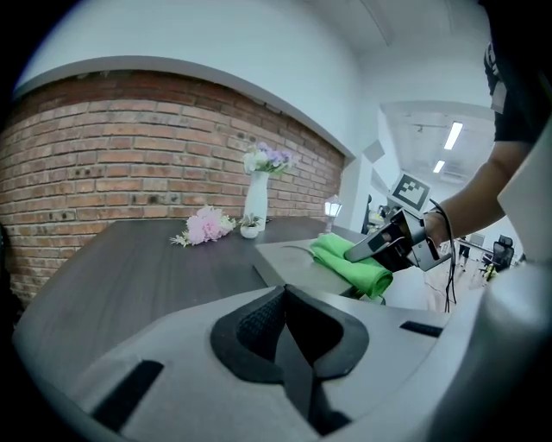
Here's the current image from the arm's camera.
Question: Pick the nearer of the surface at 321,278 and the surface at 239,137.
Answer: The surface at 321,278.

Question: Pick the nearer of the surface at 289,199 and the surface at 247,129.
Answer: The surface at 247,129.

Question: Pick the nearer of the surface at 357,198 and the surface at 304,205.
Answer: The surface at 304,205.

Question: How far is the surface at 247,312 from me, looking through this camera?
Answer: 0.063 metres.

Question: How far off is the surface at 289,199 from the surface at 357,198?
Answer: 0.790 metres.

Question: Calculate the distance from the surface at 304,205 to the surface at 247,312.
Answer: 0.997 metres.

